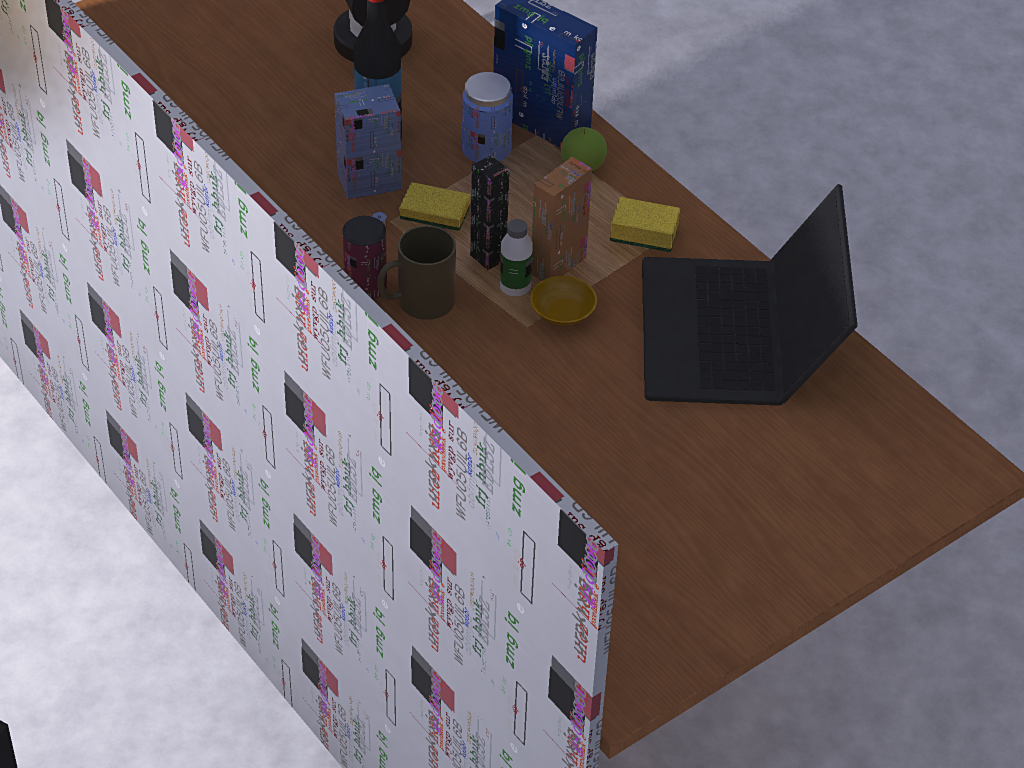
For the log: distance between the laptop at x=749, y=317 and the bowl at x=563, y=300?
Approximately 0.9 ft
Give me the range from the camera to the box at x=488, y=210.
Approximately 11.6 ft
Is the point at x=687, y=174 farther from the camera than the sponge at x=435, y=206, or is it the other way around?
The point at x=687, y=174
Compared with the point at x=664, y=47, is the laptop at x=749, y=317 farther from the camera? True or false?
False
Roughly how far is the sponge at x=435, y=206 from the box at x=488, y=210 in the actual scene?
Approximately 0.6 ft
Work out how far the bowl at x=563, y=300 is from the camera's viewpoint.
Approximately 11.7 ft
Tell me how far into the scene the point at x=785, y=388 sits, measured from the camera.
Approximately 11.2 ft
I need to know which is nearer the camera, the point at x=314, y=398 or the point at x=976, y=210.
The point at x=314, y=398
